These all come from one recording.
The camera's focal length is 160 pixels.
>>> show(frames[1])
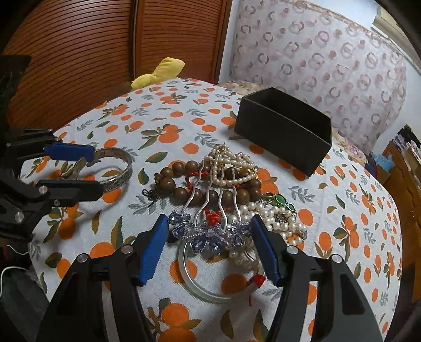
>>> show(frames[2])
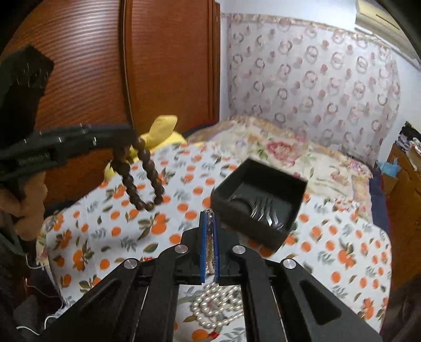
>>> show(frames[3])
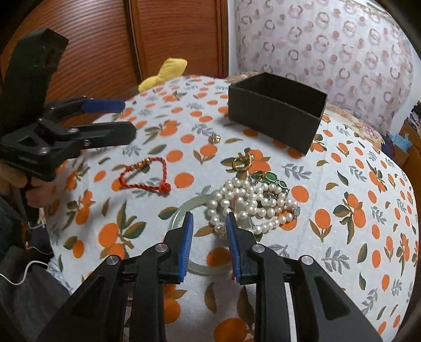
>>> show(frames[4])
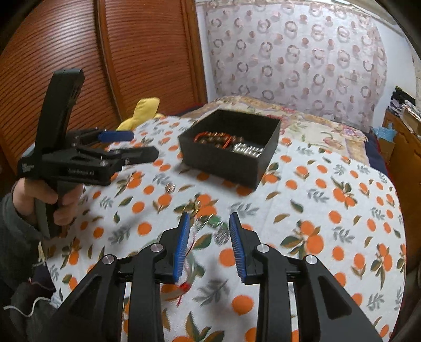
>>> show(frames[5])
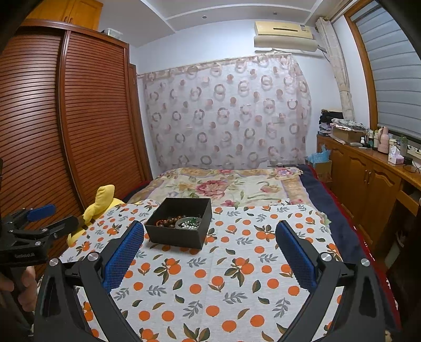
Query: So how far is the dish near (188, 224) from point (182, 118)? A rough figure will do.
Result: About 2027 millimeters.
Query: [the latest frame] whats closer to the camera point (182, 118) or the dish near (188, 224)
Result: The dish near (188, 224), it seems.
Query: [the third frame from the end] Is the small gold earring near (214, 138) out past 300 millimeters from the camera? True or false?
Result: false
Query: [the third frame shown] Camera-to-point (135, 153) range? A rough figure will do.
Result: 202 millimeters, roughly.
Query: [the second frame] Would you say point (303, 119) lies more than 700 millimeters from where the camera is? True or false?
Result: true
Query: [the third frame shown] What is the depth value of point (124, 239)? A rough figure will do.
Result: It's about 130 millimeters away.
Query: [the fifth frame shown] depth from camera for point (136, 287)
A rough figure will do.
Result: Depth: 233 millimeters.
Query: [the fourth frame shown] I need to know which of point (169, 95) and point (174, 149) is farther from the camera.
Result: Point (169, 95), I'd say.
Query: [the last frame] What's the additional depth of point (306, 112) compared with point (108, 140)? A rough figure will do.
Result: Approximately 752 millimeters.
